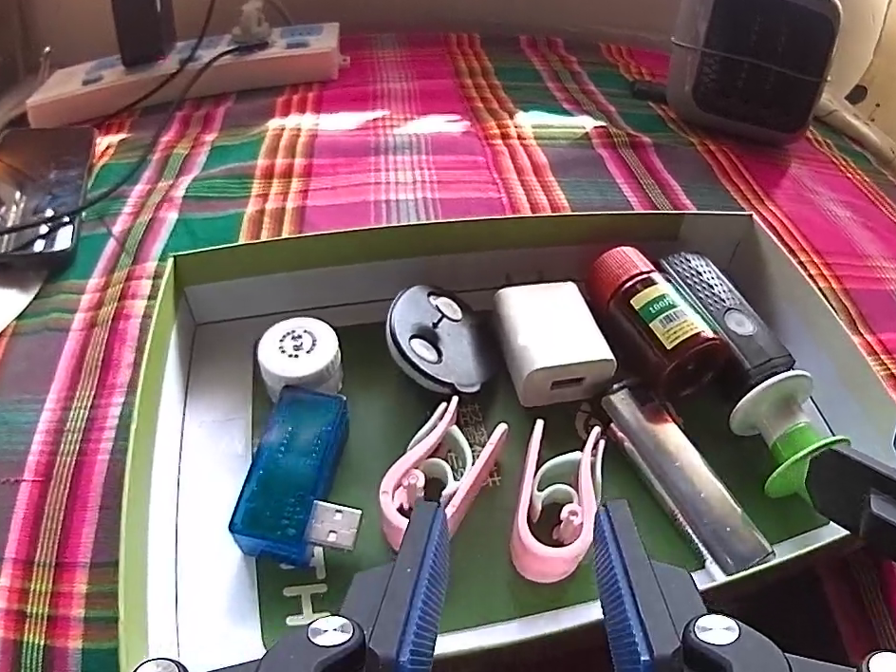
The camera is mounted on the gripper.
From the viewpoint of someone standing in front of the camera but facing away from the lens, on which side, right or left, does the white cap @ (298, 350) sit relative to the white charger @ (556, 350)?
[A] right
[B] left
B
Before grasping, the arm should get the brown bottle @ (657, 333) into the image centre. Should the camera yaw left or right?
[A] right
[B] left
A
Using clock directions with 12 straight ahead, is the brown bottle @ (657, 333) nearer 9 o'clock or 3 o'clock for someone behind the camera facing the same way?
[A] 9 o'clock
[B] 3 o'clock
B
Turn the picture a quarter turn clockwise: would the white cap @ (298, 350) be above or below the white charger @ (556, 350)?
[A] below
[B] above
B
